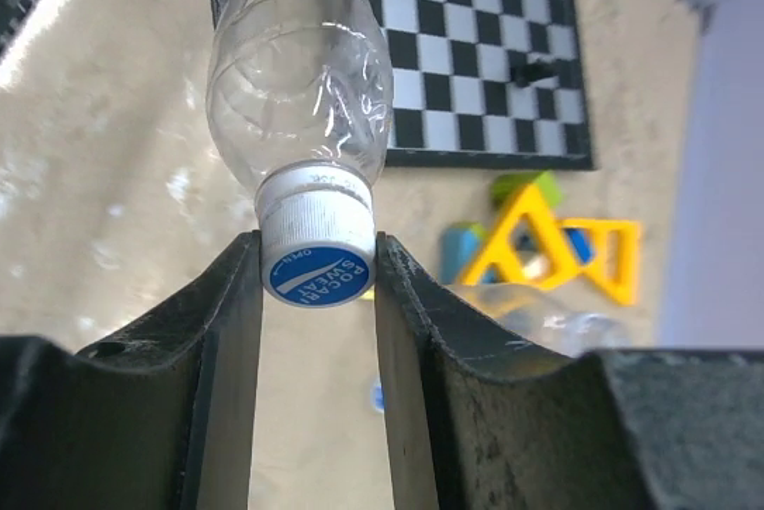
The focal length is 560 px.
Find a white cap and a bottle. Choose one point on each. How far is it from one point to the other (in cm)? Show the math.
White cap: at (315, 207), depth ≈ 13.7 cm
Bottle: at (300, 81), depth ≈ 15.8 cm
Offset across the image ≈ 3.5 cm
Depth offset = 15.8 − 13.7 = 2.1 cm
Distance = √(offset across the image² + depth offset²) = √(3.5² + 2.1²) = 4.1 cm
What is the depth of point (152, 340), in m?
0.08
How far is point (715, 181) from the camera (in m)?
0.69
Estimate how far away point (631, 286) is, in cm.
60.1
